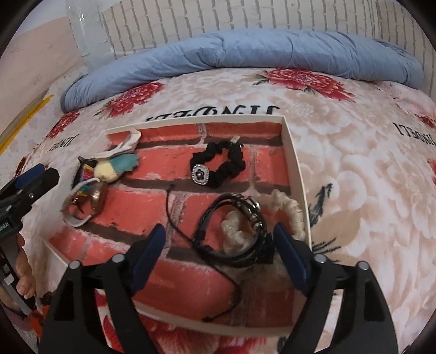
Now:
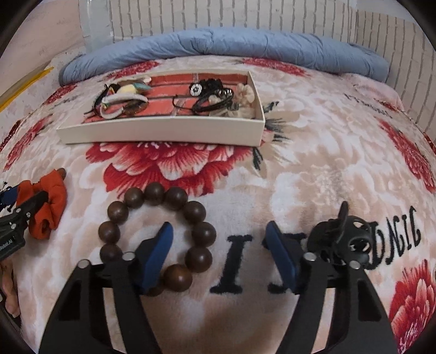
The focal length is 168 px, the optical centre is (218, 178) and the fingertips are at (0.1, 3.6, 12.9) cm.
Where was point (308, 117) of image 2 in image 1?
[372, 223]
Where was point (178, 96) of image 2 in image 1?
[175, 185]
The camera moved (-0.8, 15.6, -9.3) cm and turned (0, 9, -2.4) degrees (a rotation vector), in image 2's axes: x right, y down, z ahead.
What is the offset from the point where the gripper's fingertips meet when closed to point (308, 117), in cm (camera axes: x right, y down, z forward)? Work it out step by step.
Match in image 1: (372, 223)
Lens distortion: too large to triangulate
Estimated depth ≈ 23.8 cm
Right of the camera ≈ 15.1 cm
Down from the camera ≈ -10.3 cm
From the fingertips = (right, down, depth) - fingertips = (15.1, -10.3, 23.8) - (0.1, 3.6, 12.9) = (15.0, -13.9, 10.9) cm
Between the fingers? no
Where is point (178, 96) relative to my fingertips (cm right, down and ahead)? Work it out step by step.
Match in image 1: (175, 185)
Lens distortion: too large to triangulate
Estimated depth ≈ 27.8 cm
Right of the camera ≈ -7.4 cm
Down from the camera ≈ -15.2 cm
From the fingertips = (right, down, depth) - fingertips = (-7.4, -15.2, 27.8) - (0.1, 3.6, 12.9) = (-7.5, -18.8, 14.9) cm
Between the fingers? no
